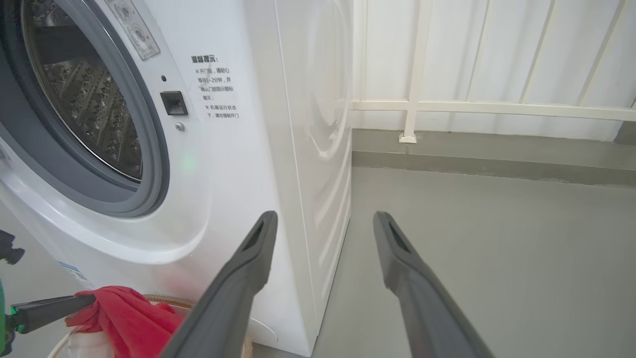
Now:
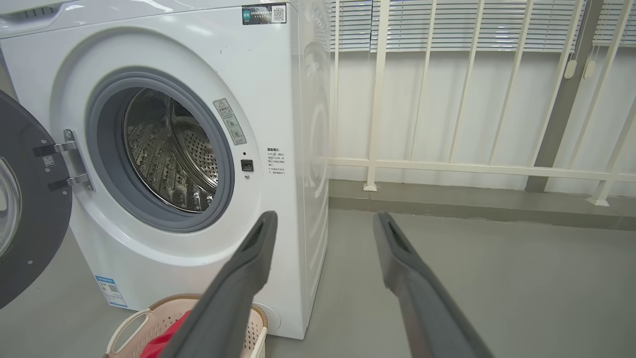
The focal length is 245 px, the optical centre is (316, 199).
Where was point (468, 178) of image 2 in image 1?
[541, 124]
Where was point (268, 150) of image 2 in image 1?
[195, 62]
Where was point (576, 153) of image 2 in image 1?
out of view
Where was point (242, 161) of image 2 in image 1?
[164, 95]
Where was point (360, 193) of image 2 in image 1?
[394, 146]
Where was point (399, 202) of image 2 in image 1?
[445, 158]
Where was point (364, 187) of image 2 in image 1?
[401, 138]
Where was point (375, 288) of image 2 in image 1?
hidden
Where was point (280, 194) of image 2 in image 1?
[242, 157]
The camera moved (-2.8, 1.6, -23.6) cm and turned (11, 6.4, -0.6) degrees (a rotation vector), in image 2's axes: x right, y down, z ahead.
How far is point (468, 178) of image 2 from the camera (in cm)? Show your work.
Same point in image 1: (541, 124)
Lens distortion: too large to triangulate
Depth by eye ≈ 140.3 cm
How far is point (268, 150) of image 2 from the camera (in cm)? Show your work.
Same point in image 1: (195, 62)
Lens distortion: small
Corrected for the turn = (195, 62) rotated by (-11, -6.4, 0.6) degrees = (172, 111)
Parallax in x = 172 - 268 = -96 px
Pixels from centre = 172 - 316 = -144 px
Depth = (focal length * move right - pixels from centre * move ahead) / parallax = (245 * (-2.8) - (-144) * (-23.6)) / (-96) = (-686 - 3398.4) / (-96) = -4084.4 / (-96) = 42.5 cm
